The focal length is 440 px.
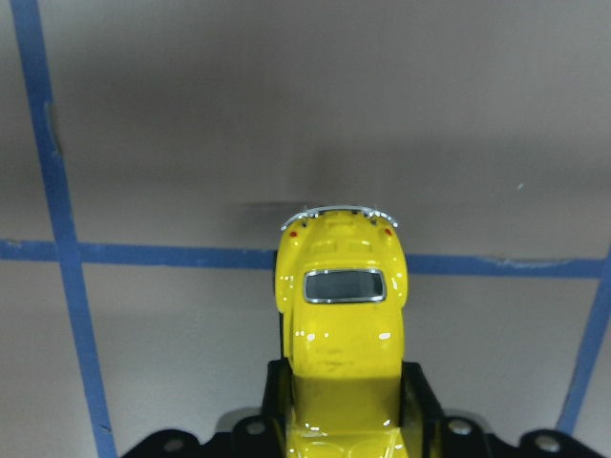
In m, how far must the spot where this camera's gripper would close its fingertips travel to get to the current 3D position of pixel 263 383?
0.073

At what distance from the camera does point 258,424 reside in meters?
0.113

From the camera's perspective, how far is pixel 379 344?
0.142 metres

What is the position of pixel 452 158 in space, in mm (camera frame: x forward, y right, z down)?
(180, 59, -29)

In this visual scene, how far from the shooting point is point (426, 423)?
0.119 metres

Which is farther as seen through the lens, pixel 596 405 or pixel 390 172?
pixel 596 405

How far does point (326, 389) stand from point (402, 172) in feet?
0.299

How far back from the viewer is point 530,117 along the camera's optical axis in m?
0.174

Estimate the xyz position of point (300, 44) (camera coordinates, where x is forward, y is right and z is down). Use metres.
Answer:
(0.165, -0.003, -0.069)

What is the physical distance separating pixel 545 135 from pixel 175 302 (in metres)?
0.175

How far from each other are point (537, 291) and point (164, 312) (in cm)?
17.3

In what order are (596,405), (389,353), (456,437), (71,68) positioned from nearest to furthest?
(456,437) < (389,353) < (71,68) < (596,405)

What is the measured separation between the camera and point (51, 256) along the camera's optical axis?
0.649ft

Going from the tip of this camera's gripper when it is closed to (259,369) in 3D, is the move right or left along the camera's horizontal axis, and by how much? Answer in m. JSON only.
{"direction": "left", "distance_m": 0.037}

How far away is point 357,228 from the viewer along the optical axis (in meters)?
0.154

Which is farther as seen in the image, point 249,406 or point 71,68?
point 249,406

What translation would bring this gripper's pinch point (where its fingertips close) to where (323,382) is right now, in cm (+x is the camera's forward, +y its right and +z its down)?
(-1.8, -0.8, -0.9)

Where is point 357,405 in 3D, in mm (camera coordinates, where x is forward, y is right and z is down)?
(144, 16, 57)

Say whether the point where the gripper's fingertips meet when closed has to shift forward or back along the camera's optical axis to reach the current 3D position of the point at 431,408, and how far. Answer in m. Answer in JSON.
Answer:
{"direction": "back", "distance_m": 0.037}

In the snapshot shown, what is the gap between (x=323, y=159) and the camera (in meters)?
0.181

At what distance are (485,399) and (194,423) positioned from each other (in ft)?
0.494

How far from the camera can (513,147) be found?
0.585ft

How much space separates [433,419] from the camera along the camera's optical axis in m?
0.118

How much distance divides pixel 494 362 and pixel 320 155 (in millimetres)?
133

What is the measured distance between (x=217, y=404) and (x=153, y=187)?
11.6cm

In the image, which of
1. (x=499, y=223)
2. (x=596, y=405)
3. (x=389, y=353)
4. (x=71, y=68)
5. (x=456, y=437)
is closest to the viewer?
(x=456, y=437)
